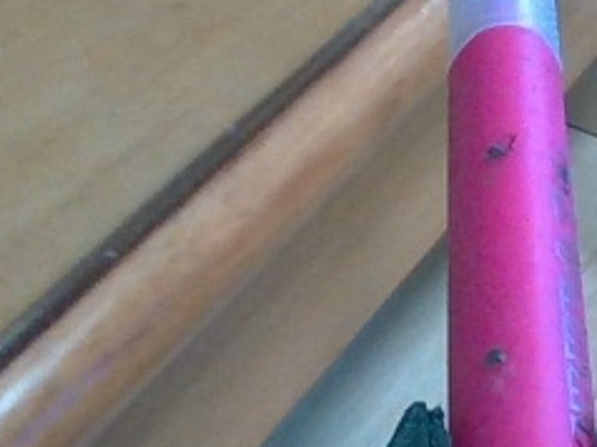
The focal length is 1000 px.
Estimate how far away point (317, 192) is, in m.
0.19
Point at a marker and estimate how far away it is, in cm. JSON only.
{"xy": [512, 393], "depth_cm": 9.5}
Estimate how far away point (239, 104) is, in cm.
18.9
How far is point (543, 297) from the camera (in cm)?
10.3
